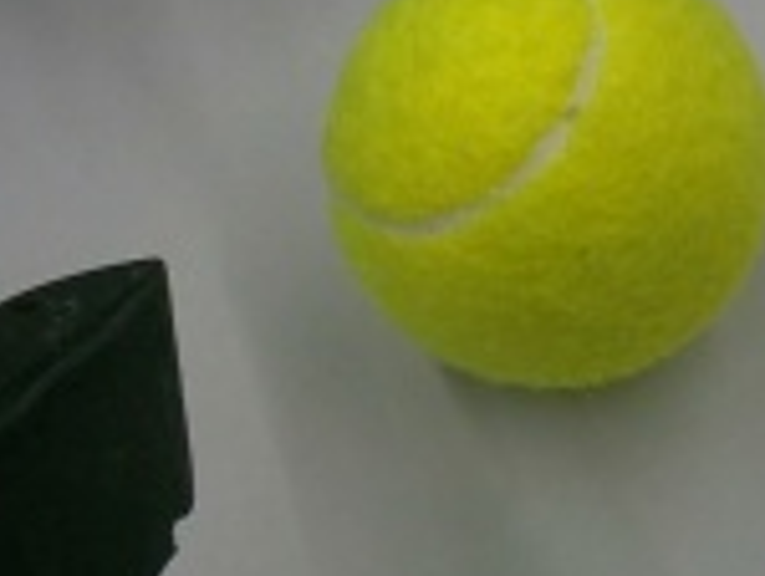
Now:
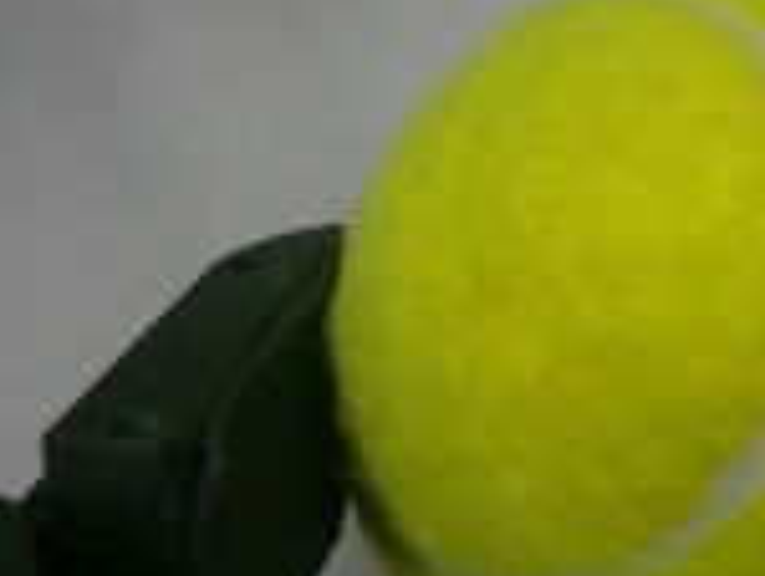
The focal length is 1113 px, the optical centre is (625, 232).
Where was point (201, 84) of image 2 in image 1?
[206, 47]
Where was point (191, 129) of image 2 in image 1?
[198, 75]
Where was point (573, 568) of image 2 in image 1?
[460, 212]
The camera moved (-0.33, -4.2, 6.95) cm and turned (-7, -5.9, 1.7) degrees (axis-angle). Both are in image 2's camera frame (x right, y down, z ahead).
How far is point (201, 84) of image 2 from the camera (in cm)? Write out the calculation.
In image 1: (206, 47)
Lens distortion: small
Corrected for the turn = (206, 47) rotated by (7, 5.9, -1.7) degrees = (316, -77)
Parallax in y = -77 - 84 = -161 px
Pixels from centre = -77 - 232 = -309 px
Depth = (focal length · move down - pixels from centre · move ahead) / parallax = (1113 · (-4.2) - (-309) · 6.95) / (-161) = (-4674.6 - (-2147.55)) / (-161) = -2527.05 / (-161) = 15.7 cm
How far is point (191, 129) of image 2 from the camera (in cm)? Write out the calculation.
In image 1: (198, 75)
Lens distortion: small
Corrected for the turn = (198, 75) rotated by (7, 5.9, -1.7) degrees = (310, -48)
Parallax in y = -48 - 129 = -177 px
Pixels from centre = -48 - 232 = -280 px
Depth = (focal length · move down - pixels from centre · move ahead) / parallax = (1113 · (-4.2) - (-280) · 6.95) / (-177) = (-4674.6 - (-1946)) / (-177) = -2728.6 / (-177) = 15.4 cm
